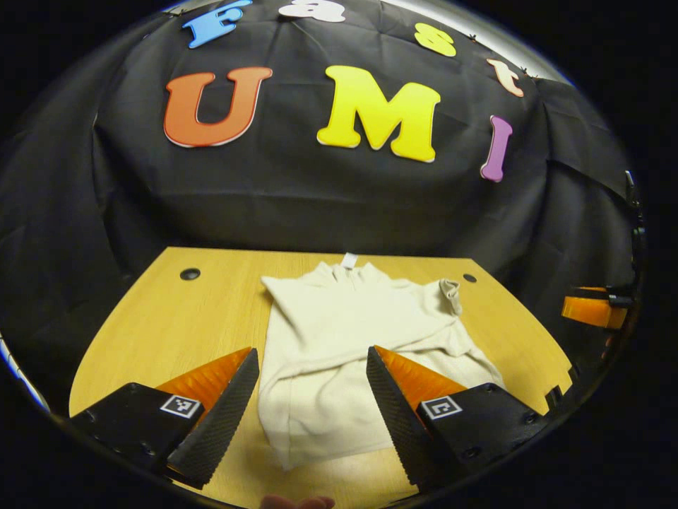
- closer: point [138, 287] or point [469, 375]: Point [469, 375].
- line length point [448, 363] to point [192, 280]: 21.0 inches.
- point [454, 408] observed depth: 2.4 inches.
- farther from camera (point [227, 331] vs point [320, 373]): Point [227, 331].
- spatial distance point [227, 331] to point [138, 287]: 10.4 inches.
- shallower of point [448, 363] and point [192, 280]: Point [448, 363].
- real distance point [454, 408] to point [469, 375]: 12.4 inches.
